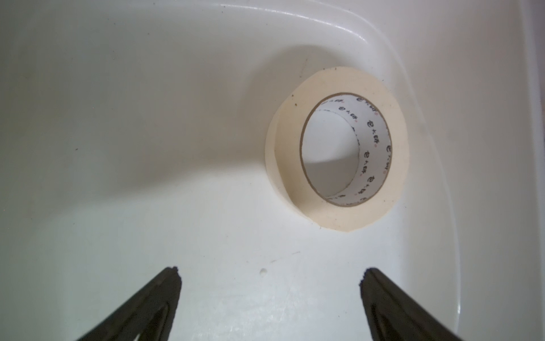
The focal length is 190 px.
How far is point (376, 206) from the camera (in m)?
0.150
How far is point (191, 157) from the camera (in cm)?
15.0
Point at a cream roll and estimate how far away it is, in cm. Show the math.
Pixel: (339, 218)
Endpoints: (288, 96), (395, 203)
Size in pixels = √((395 - 288)² + (203 - 96)²) = 151 px
True size ≈ 11.6 cm
Depth = focal length × true size / size in pixels = 190 × 11.6 / 151 = 14.6 cm
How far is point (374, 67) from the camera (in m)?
0.182
